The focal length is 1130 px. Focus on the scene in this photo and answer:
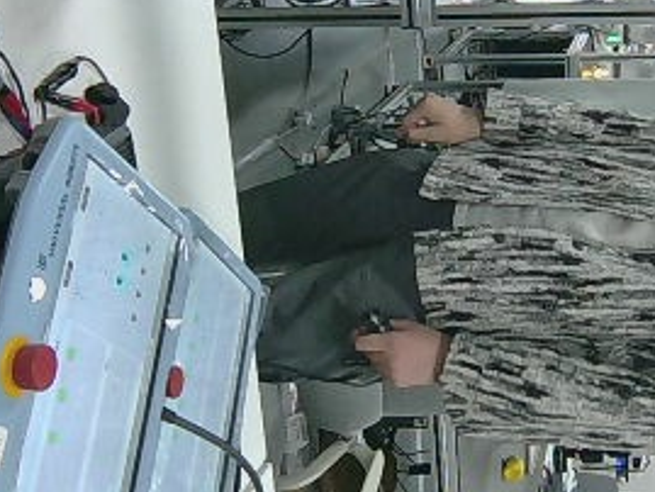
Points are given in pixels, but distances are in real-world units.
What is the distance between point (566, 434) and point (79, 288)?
2.922 feet

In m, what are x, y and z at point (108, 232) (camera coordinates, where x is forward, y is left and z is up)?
(0.847, 0.157, 0.010)

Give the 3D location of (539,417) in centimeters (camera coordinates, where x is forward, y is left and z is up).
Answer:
(150.7, -28.6, -23.3)

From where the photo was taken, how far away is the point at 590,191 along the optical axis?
1565 mm

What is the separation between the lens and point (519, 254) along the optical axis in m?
1.519

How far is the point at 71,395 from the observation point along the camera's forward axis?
0.797 m

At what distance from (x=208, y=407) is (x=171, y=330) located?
0.532 feet

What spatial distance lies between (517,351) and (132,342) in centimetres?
75.0

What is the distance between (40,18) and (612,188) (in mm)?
900

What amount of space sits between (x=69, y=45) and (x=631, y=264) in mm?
824

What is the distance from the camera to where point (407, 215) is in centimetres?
165.4

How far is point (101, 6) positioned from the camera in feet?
3.297

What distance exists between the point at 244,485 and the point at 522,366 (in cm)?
44.7

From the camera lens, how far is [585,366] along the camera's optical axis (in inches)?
58.16

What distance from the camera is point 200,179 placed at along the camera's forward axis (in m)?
1.186

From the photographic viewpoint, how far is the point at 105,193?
0.845 metres

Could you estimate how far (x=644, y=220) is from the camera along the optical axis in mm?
1495

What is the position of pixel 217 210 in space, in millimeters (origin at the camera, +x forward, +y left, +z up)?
(1226, 115, 38)
